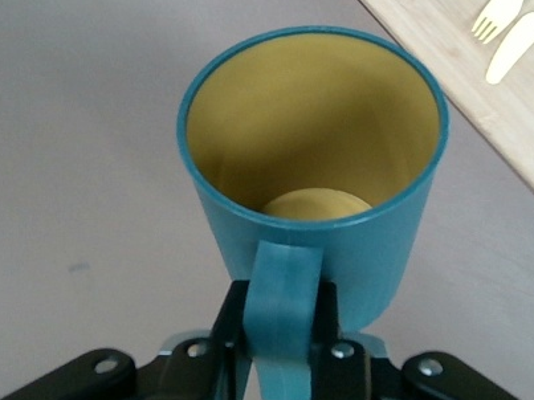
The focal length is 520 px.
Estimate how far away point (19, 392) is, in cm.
10.3
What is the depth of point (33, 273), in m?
0.469
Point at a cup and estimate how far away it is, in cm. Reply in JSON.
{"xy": [314, 126], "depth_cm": 20.9}
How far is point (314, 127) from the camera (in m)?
0.210
